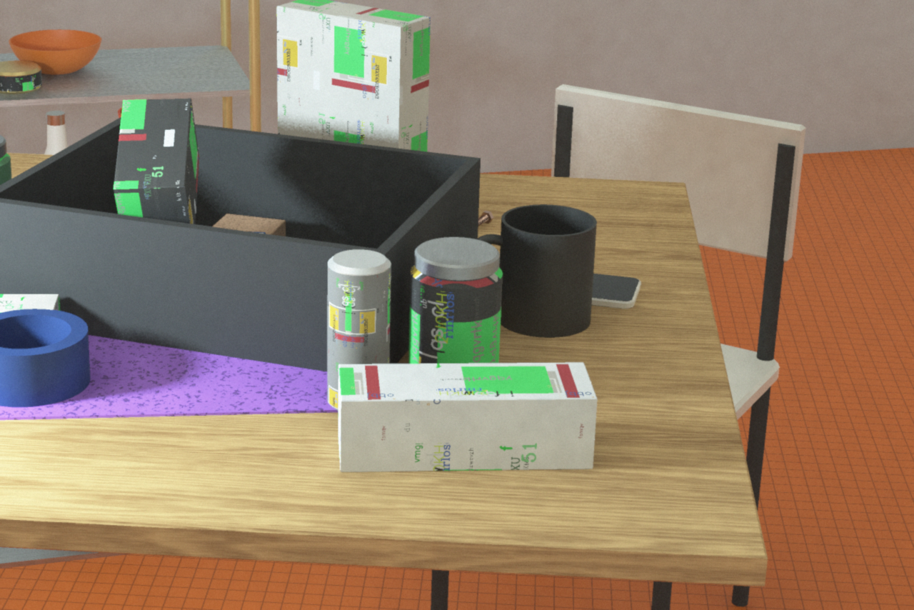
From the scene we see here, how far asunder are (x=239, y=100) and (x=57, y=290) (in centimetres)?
336.3

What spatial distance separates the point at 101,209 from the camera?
187.0 cm

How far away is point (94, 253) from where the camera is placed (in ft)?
5.341

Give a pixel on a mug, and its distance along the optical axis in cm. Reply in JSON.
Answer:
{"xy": [546, 269], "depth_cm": 166.9}

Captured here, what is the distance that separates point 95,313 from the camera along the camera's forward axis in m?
1.651

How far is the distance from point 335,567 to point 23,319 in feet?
5.315

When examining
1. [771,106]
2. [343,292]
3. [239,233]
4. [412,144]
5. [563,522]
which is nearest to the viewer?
[563,522]

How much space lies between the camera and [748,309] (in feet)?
14.136

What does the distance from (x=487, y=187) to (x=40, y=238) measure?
63.7 cm

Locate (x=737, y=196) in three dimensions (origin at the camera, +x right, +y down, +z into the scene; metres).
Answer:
(0.444, -0.172, 2.819)

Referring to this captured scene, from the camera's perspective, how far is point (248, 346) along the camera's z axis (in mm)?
1616

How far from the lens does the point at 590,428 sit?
1431 millimetres

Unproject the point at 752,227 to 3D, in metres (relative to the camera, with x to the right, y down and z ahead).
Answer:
(0.470, -0.123, 2.822)

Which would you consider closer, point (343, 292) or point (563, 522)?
point (563, 522)

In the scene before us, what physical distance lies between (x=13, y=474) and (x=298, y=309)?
0.305m

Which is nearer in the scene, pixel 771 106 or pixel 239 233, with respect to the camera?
pixel 239 233

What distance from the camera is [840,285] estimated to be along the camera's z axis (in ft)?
14.693

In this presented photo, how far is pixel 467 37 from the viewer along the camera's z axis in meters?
5.078

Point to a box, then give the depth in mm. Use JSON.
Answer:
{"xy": [353, 73], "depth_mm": 2007}
